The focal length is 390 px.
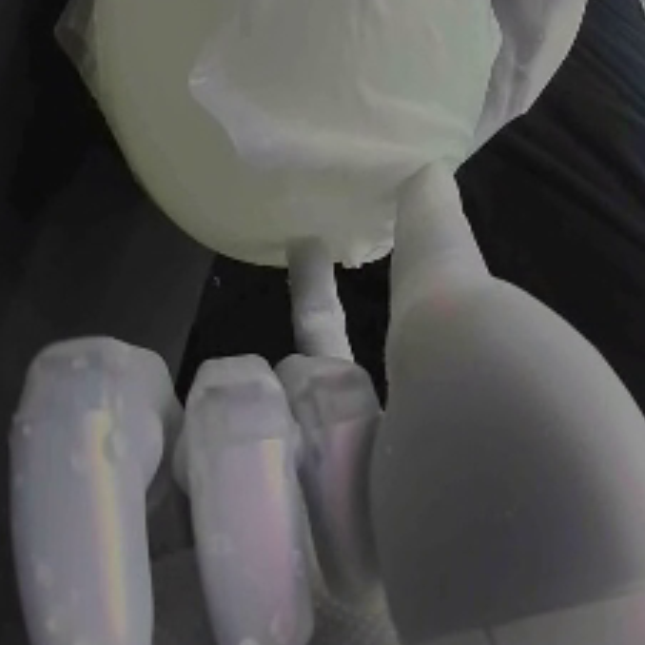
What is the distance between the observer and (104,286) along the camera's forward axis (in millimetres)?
194

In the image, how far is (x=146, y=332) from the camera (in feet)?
0.861

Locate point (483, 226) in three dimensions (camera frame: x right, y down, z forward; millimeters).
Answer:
(371, -182, 827)

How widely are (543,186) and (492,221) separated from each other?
0.216m

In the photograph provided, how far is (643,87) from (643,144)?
361 mm

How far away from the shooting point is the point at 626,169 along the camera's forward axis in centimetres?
97.1

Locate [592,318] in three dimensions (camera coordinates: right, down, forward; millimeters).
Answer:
(674, -9, 806)

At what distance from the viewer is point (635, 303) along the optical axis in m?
0.836

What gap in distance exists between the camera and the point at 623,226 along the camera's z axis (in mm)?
901

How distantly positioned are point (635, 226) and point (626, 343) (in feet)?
1.152

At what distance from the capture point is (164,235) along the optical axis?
0.251 metres

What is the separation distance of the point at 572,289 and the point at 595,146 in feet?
1.594

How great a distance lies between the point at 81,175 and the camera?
15.0 centimetres

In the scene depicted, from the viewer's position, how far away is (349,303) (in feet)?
2.325

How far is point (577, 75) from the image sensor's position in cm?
106.2

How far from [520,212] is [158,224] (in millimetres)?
874

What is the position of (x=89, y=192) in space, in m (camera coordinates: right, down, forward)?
(-0.108, -0.046, 0.160)
